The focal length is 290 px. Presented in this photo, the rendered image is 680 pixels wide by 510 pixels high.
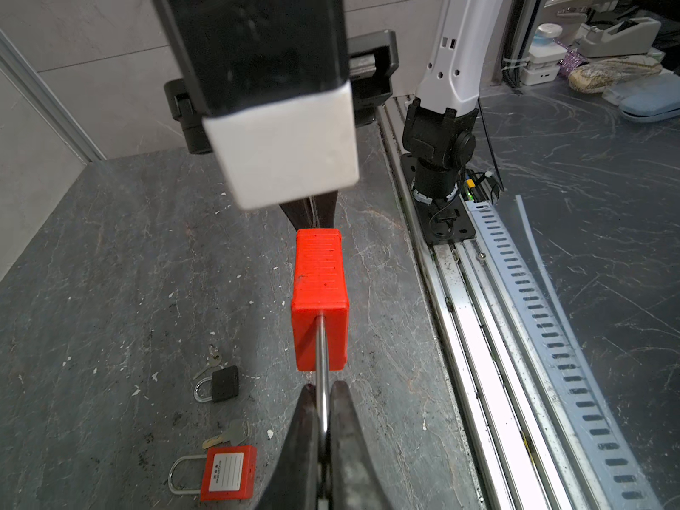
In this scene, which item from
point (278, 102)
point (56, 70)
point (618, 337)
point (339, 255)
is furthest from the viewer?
point (56, 70)

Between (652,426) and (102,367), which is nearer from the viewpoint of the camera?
(652,426)

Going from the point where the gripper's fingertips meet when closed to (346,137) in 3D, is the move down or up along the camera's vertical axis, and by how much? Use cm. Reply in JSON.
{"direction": "up", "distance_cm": 7.3}

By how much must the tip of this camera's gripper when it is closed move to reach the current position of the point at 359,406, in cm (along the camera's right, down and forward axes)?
(2.6, 10.5, 22.2)

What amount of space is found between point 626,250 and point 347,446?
488 mm

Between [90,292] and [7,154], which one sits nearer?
[90,292]

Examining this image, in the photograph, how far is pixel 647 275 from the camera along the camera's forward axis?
0.37 meters

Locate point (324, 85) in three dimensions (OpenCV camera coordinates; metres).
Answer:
(-0.003, -0.034, 0.060)

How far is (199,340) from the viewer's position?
378 millimetres

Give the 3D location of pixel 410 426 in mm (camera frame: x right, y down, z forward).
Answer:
(71, 163, 304)

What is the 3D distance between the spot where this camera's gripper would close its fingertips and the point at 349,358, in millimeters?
261

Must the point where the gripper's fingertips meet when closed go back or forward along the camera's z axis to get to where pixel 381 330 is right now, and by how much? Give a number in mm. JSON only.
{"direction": "forward", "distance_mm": 267}

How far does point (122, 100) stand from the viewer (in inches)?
24.55

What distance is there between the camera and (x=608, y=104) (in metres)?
0.56

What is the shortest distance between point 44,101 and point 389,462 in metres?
0.91

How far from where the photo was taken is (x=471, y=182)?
19.18 inches

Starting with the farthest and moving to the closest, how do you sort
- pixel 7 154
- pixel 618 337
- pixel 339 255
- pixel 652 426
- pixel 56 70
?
pixel 56 70
pixel 7 154
pixel 618 337
pixel 652 426
pixel 339 255

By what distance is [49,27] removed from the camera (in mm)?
509

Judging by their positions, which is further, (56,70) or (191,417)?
(56,70)

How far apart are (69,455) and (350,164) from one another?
456mm

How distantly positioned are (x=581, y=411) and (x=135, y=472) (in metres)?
0.46

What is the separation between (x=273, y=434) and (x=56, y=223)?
606 millimetres

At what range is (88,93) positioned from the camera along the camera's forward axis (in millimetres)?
602

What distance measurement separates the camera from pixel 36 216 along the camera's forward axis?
56.0 centimetres

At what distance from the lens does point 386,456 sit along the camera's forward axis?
0.29 m

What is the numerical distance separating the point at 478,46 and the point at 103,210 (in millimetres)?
691

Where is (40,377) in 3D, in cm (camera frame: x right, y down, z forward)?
(-40.2, 15.3, 37.0)
